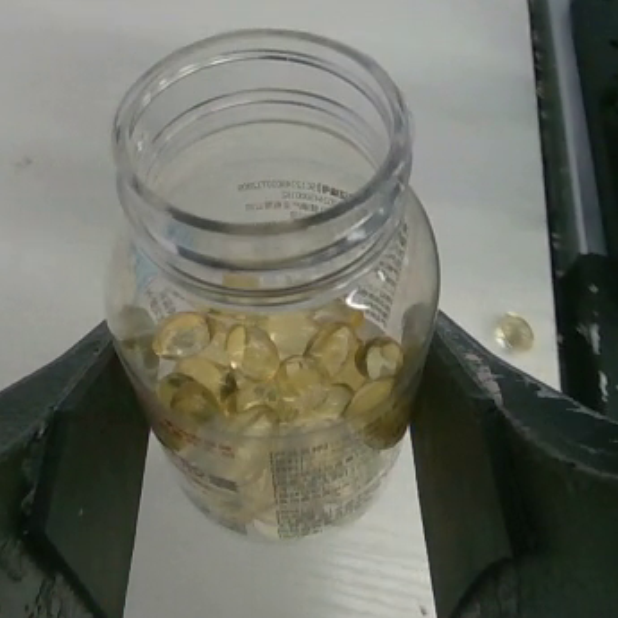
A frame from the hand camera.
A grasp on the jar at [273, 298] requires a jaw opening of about 2 inches.
